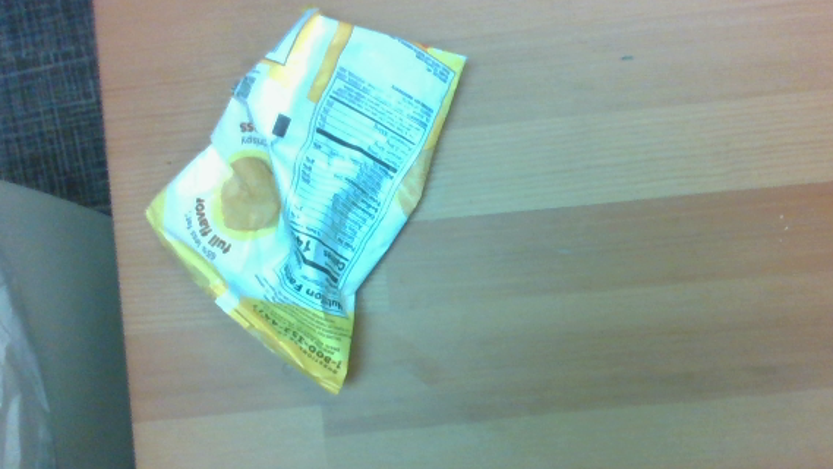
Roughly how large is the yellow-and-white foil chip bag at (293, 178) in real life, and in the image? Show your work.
Physical size: about 14.0 cm
Edges: (235, 318), (357, 26)
Size in pixels = sqrt((357 - 235)^2 + (318 - 26)^2) = 316 px
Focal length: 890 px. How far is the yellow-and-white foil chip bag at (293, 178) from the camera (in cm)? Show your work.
Distance from the camera = focal length * physical size / size in pixels = 890 * 14.0 / 316 = 39.4 cm
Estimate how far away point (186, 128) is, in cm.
41.0
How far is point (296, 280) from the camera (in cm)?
38.8
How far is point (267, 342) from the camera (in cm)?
39.3
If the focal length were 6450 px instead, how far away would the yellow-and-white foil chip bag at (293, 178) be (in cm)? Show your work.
Distance from the camera = focal length * physical size / size in pixels = 6450 * 14.0 / 316 = 285.8 cm
